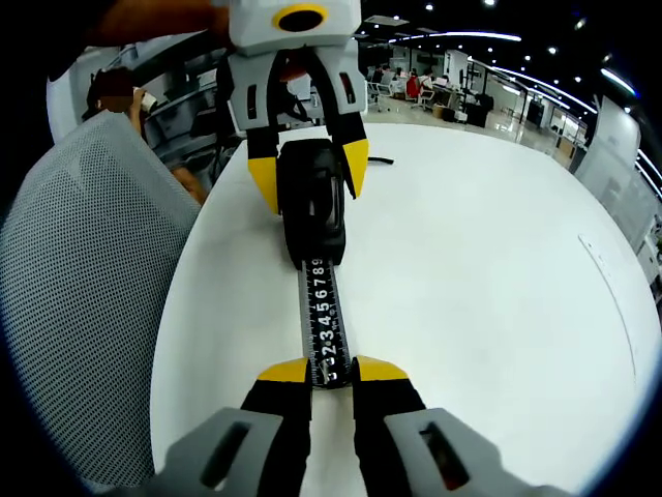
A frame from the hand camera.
Prompt: So how far away from us is the spot at [415, 118] in this picture? Answer in a sentence.
Response: Relative to the camera, the spot at [415, 118] sits at a depth of 3.227m.

Prompt: So how far away from us is the spot at [468, 405] in this picture? Answer in a sentence.
Response: Relative to the camera, the spot at [468, 405] sits at a depth of 0.096m.

Prompt: So how far away from us is the spot at [423, 272] in this picture? Answer in a sentence.
Response: Relative to the camera, the spot at [423, 272] sits at a depth of 0.169m.

Prompt: So how far away from us is the spot at [437, 134] in this picture? Answer in a sentence.
Response: Relative to the camera, the spot at [437, 134] sits at a depth of 0.427m.

Prompt: So how far away from us is the spot at [419, 386] in this picture? Answer in a sentence.
Response: Relative to the camera, the spot at [419, 386] sits at a depth of 0.111m.

Prompt: So how far away from us is the spot at [338, 100] in this picture? Answer in a sentence.
Response: Relative to the camera, the spot at [338, 100] sits at a depth of 0.130m.

Prompt: How far back from the lens is the spot at [424, 135]? Answer in a sentence.
Response: The camera sees the spot at [424, 135] at a depth of 0.414m.

Prompt: Give the 3D distance separating the spot at [415, 118] and the spot at [419, 386]. Answer in a sentence.
Response: In the real scene, the spot at [415, 118] and the spot at [419, 386] are separated by 4.271m, point to point.

